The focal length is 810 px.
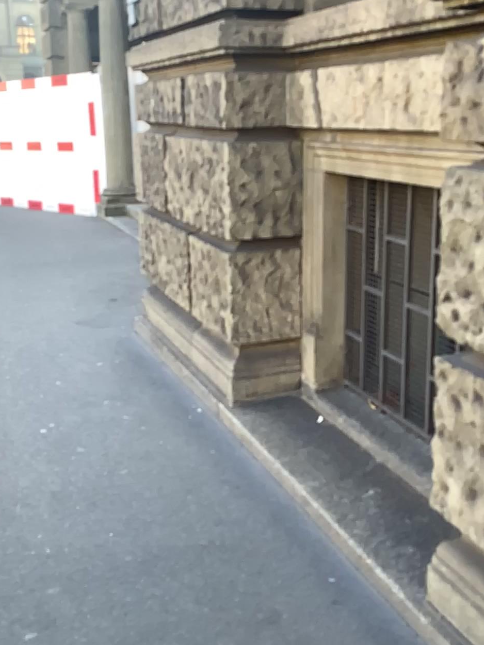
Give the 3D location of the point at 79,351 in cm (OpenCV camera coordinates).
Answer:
(-99, 18, 500)

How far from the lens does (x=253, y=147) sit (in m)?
3.68

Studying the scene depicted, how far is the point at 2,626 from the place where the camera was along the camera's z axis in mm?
2483

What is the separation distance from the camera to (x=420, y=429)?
10.9 ft

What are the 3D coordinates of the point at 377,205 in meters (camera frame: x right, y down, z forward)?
(0.57, -0.49, 3.35)

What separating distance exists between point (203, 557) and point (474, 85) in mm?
1762

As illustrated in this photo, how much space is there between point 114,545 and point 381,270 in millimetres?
1514

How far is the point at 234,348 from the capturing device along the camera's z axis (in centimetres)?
392

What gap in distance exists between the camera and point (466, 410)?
2096 millimetres

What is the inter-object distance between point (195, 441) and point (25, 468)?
2.45 ft

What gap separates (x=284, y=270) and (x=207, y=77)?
1020mm

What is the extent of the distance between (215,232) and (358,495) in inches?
59.5

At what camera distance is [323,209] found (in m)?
3.62

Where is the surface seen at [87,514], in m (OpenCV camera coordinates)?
(-0.58, 0.72, 3.11)

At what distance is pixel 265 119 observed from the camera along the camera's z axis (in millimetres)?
3661

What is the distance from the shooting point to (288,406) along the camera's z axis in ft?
12.6

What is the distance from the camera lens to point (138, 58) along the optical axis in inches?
181

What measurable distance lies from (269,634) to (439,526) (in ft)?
2.35
